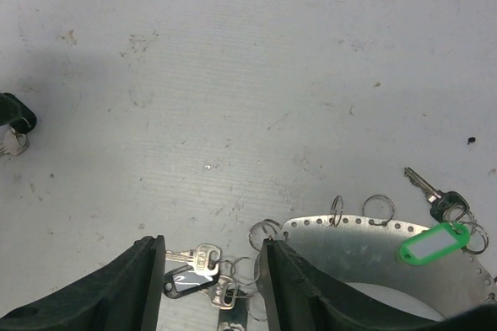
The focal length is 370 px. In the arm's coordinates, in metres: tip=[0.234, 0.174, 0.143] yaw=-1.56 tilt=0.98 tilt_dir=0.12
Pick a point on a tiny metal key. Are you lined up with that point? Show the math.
Tiny metal key: pixel (448, 200)
Spot straight below the gripper: (241, 239)
Offset right in the picture: about 0.153 m
Offset up in the picture: about 0.028 m
Picture right, in the arm's axes = (cos(yaw), sin(yaw)) = (cos(-1.56), sin(-1.56)) = (0.011, -1.000)
Picture up, in the arm's axes = (-sin(yaw), cos(yaw)) = (1.000, 0.011)
Move = offset right * picture right + offset up * picture up = 0.153 * (0.011, -1.000) + 0.028 * (1.000, 0.011) = (0.030, -0.153) m
Goal = tip + move = (0.234, 0.174) + (0.030, -0.153) = (0.264, 0.021) m
Distance to move = sqrt(0.030^2 + (-0.153)^2) = 0.156 m
Lined up (within 0.02 m)? 0.156 >= 0.02, so no
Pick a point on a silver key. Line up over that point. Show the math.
Silver key: pixel (16, 143)
Spot straight below the gripper: (241, 239)
Offset right in the picture: about -0.201 m
Offset up in the picture: about 0.084 m
Picture right, in the arm's axes = (cos(yaw), sin(yaw)) = (cos(-1.56), sin(-1.56)) = (0.011, -1.000)
Picture up, in the arm's axes = (-sin(yaw), cos(yaw)) = (1.000, 0.011)
Move = offset right * picture right + offset up * picture up = -0.201 * (0.011, -1.000) + 0.084 * (1.000, 0.011) = (0.082, 0.202) m
Goal = tip + move = (0.234, 0.174) + (0.082, 0.202) = (0.316, 0.376) m
Distance to move = sqrt(0.082^2 + 0.202^2) = 0.218 m
Lined up to begin with (within 0.02 m)? 0.218 >= 0.02, so no
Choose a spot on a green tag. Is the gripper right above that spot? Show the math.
Green tag: pixel (445, 237)
Spot straight below the gripper: (241, 239)
Offset right in the picture: about 0.146 m
Offset up in the picture: about 0.001 m
Picture right, in the arm's axes = (cos(yaw), sin(yaw)) = (cos(-1.56), sin(-1.56)) = (0.011, -1.000)
Picture up, in the arm's axes = (-sin(yaw), cos(yaw)) = (1.000, 0.011)
Move = offset right * picture right + offset up * picture up = 0.146 * (0.011, -1.000) + 0.001 * (1.000, 0.011) = (0.003, -0.146) m
Goal = tip + move = (0.234, 0.174) + (0.003, -0.146) = (0.237, 0.028) m
Distance to move = sqrt(0.003^2 + (-0.146)^2) = 0.146 m
Lined up (within 0.02 m)? 0.146 >= 0.02, so no
